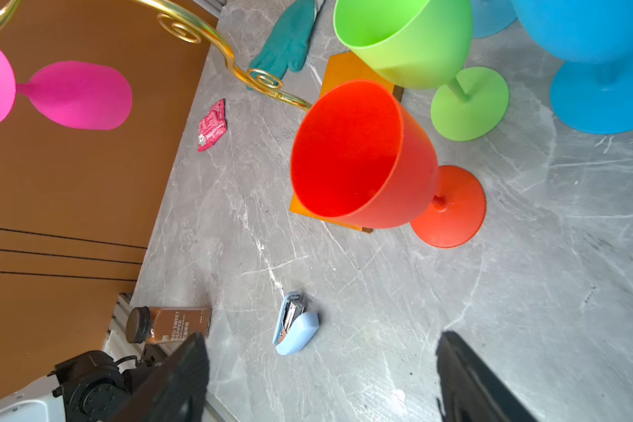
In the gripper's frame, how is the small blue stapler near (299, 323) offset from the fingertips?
22 millimetres to the left, then 216 millimetres down, then 179 millimetres forward
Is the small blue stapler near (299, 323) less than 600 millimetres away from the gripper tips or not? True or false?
true
